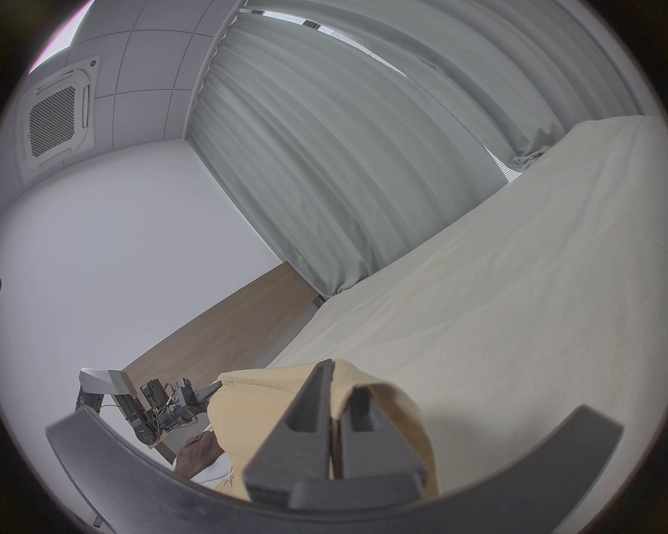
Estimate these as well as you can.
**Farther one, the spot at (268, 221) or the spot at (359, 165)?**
the spot at (268, 221)

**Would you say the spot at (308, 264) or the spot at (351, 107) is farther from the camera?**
the spot at (308, 264)

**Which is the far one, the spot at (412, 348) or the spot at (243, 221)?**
the spot at (243, 221)

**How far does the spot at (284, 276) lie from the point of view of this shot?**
~1.38 metres

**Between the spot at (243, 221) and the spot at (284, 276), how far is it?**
~0.65 metres

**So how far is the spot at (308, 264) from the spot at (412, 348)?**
~1.18 metres

